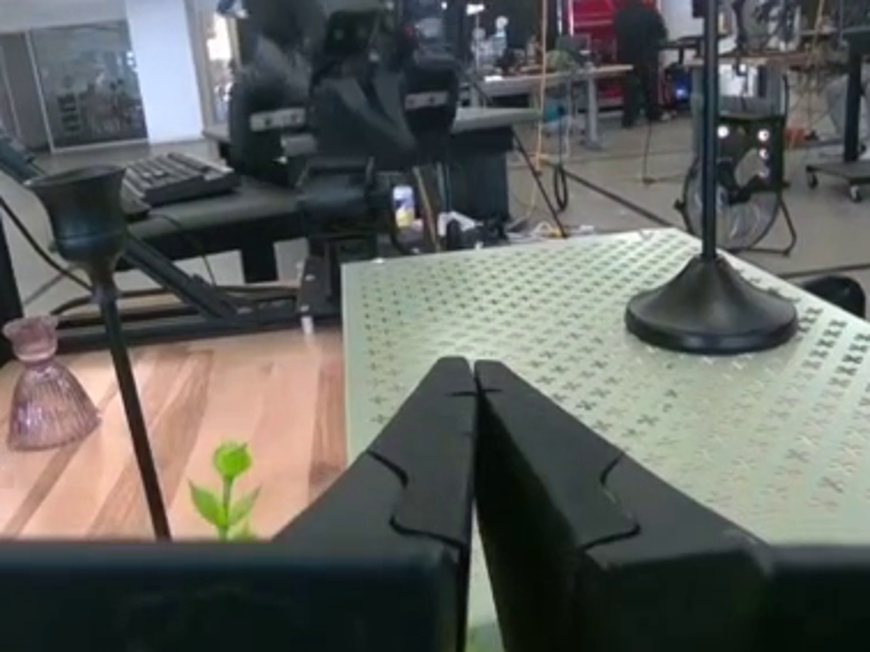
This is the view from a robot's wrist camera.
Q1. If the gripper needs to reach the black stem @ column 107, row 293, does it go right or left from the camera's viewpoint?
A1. Left.

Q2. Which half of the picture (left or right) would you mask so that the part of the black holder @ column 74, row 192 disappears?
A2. Left.

